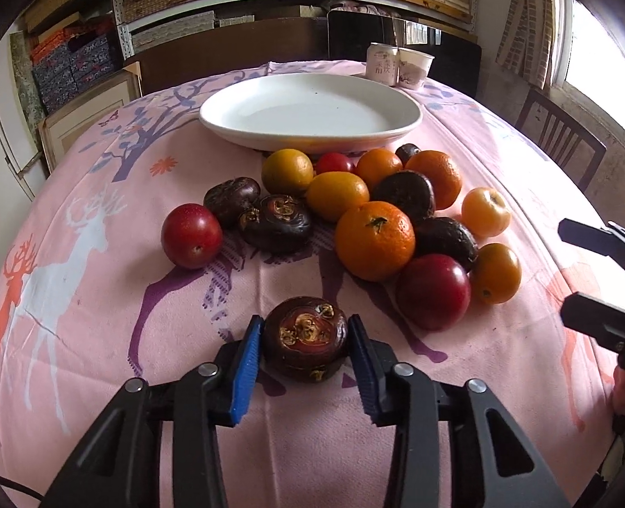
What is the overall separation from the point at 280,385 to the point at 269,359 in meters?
0.015

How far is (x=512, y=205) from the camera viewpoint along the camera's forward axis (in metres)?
0.190

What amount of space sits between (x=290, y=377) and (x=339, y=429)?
34 millimetres

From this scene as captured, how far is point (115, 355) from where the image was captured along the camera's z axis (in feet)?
0.350

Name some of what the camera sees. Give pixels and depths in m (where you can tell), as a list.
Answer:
- wooden chair (562,141)
- white plate (389,132): 0.184 m

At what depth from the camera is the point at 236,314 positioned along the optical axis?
130 millimetres

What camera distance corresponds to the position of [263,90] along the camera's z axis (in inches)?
12.15

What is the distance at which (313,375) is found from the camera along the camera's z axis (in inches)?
3.97

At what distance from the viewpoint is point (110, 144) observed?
0.278 meters

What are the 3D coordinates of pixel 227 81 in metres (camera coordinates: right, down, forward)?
(-0.170, -0.355, 0.407)

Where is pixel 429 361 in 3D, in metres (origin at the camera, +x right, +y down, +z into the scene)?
(0.060, 0.055, 0.111)

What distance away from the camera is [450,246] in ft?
0.393

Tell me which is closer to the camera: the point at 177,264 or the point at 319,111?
the point at 177,264

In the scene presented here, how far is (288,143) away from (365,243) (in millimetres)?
108

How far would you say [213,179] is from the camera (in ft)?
0.659

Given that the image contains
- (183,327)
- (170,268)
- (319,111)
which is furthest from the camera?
(319,111)

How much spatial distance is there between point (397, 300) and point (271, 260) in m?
0.077

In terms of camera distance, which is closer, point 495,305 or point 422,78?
point 495,305
